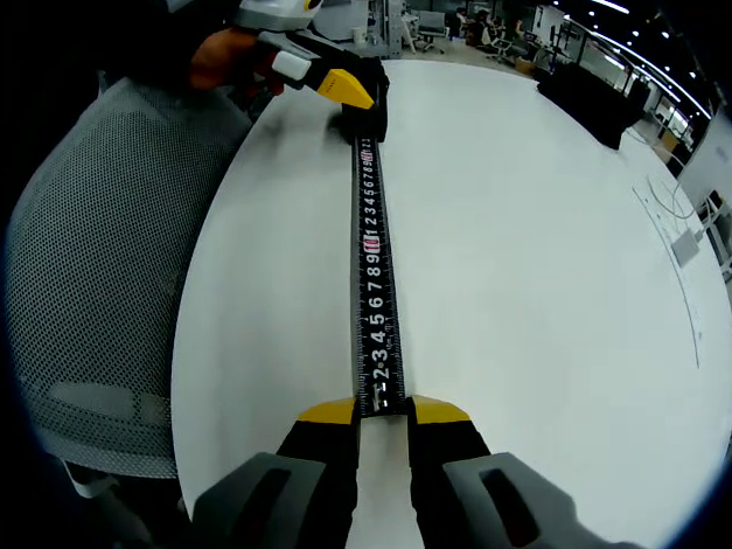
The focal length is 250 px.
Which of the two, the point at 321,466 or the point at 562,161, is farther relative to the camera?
the point at 562,161

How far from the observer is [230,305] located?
0.16 m

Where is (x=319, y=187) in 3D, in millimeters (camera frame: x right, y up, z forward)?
(-41, 76, 205)

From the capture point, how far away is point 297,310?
154 millimetres

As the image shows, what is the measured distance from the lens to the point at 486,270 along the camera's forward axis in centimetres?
15.7

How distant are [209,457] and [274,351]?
0.10 meters

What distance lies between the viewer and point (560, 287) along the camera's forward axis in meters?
0.14

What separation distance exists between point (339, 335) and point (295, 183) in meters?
0.14

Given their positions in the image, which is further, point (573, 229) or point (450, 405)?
point (573, 229)

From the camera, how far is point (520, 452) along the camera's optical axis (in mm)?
99

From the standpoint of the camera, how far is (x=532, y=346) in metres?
0.13

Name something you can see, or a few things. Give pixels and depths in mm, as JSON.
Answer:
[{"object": "blade", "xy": [375, 254], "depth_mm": 155}]

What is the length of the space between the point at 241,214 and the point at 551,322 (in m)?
0.27

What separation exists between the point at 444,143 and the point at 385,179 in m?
0.09

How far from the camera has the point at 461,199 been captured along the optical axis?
0.616ft

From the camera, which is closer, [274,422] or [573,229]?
[274,422]

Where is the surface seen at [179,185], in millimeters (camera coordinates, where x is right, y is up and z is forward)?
(-203, 98, 199)

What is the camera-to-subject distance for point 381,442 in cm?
11.3
